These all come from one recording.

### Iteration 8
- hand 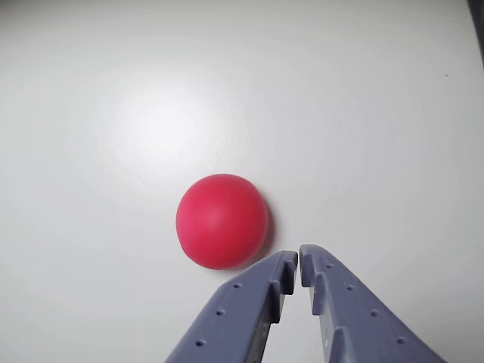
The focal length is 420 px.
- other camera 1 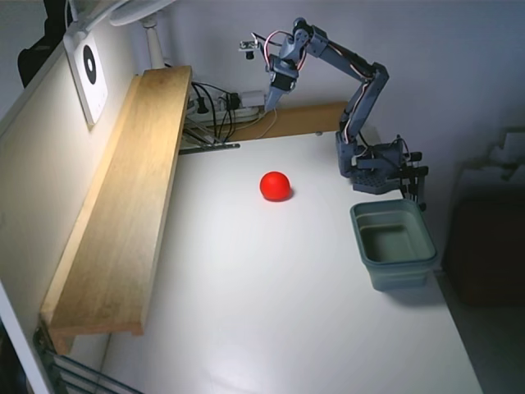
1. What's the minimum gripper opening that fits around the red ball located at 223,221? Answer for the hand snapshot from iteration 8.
2.2 inches

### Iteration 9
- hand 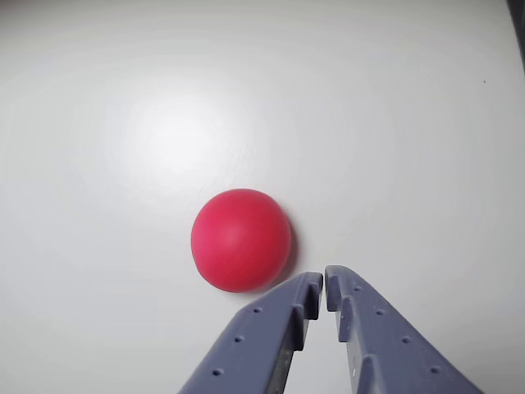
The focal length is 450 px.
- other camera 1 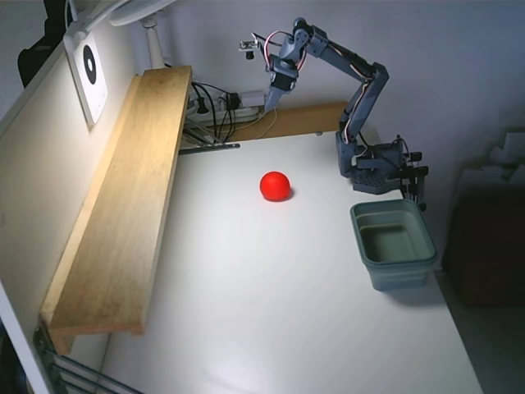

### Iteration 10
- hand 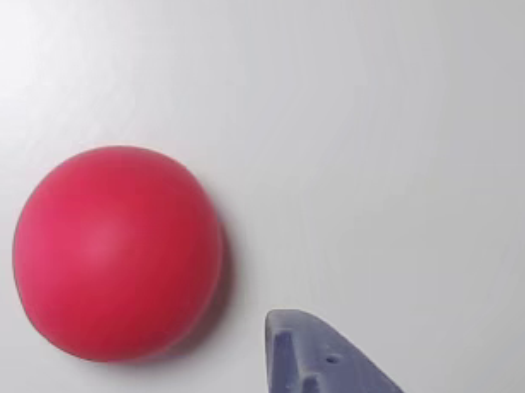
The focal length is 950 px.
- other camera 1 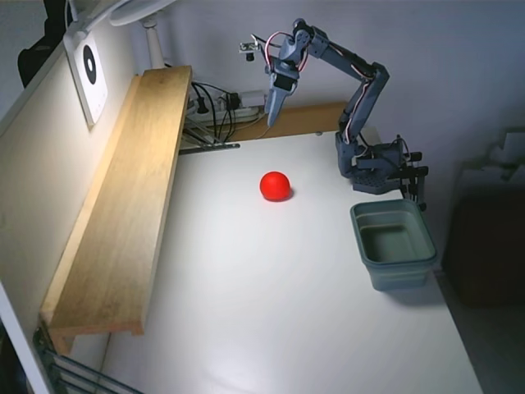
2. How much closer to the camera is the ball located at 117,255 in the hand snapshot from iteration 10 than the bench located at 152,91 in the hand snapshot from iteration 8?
2.8 inches
